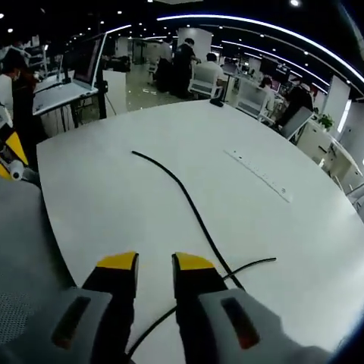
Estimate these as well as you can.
Operator: What's the camera depth reading for the spot at 63,174? Don't use digits.
Robot: Fourteen inches
Operator: camera to the spot at 258,218 distance pls
Don't use digits.
Robot: Fifteen inches
Operator: which is nearer, the spot at 123,58 or the spot at 142,171
Robot: The spot at 142,171
Operator: distance from the spot at 225,274 to the spot at 49,81? Don't use digits.
Robot: Seventy-five inches
Operator: Could you estimate how far the spot at 49,81 is from the camera? Don't use digits.
Robot: Thirty-six inches
